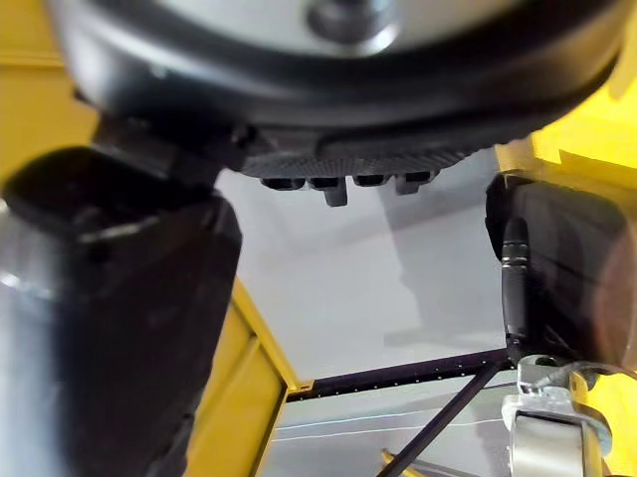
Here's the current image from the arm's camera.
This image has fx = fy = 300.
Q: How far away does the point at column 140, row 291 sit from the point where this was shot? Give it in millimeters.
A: 44 mm
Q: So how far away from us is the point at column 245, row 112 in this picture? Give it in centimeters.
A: 5.1 cm
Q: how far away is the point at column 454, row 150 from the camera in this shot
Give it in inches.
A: 2.5 in
